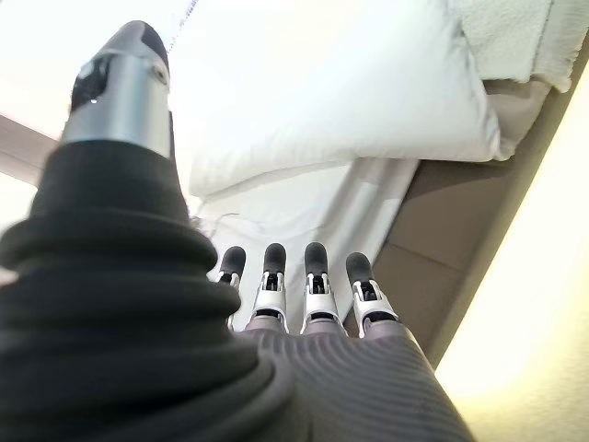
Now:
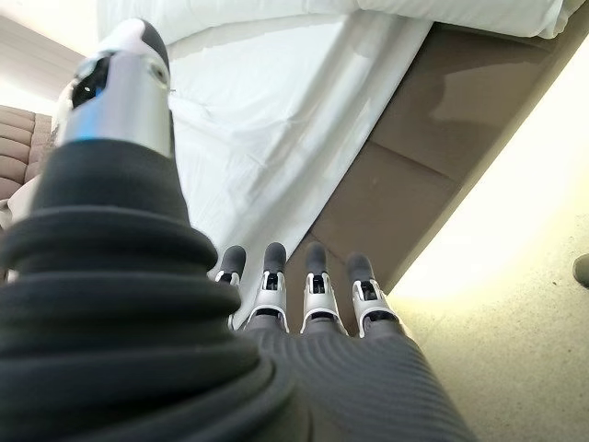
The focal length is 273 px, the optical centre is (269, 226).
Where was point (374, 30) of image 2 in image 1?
[374, 167]
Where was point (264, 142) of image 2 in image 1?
[301, 245]
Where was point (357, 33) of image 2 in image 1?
[362, 170]
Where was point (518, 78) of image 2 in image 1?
[491, 189]
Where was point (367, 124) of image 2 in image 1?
[382, 229]
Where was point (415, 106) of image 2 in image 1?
[417, 214]
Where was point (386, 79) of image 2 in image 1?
[390, 197]
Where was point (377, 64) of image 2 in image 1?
[381, 188]
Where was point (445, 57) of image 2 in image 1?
[433, 180]
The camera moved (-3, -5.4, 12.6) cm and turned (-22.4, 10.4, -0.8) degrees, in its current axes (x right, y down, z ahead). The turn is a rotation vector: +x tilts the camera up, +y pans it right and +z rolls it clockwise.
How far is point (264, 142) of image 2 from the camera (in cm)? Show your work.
Match in image 1: (301, 245)
Lens distortion: small
Corrected for the turn = (301, 245) rotated by (22.4, -10.4, 0.8) degrees = (251, 135)
Parallax in x = 251 - 264 = -13 px
Pixels from centre = 251 - 269 = -18 px
Depth = (focal length * move right - pixels from centre * move ahead) / parallax = (273 * (-3) - (-18) * 12.6) / (-13) = (-819 - (-226.8)) / (-13) = -592.2 / (-13) = 45.6 cm
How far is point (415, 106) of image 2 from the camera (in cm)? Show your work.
Match in image 1: (417, 214)
Lens distortion: small
Corrected for the turn = (417, 214) rotated by (22.4, -10.4, 0.8) degrees = (369, 107)
Parallax in x = 369 - 415 = -46 px
Pixels from centre = 369 - 269 = 100 px
Depth = (focal length * move right - pixels from centre * move ahead) / parallax = (273 * (-3) - 100 * 12.6) / (-46) = (-819 - 1260) / (-46) = -2079 / (-46) = 45.2 cm
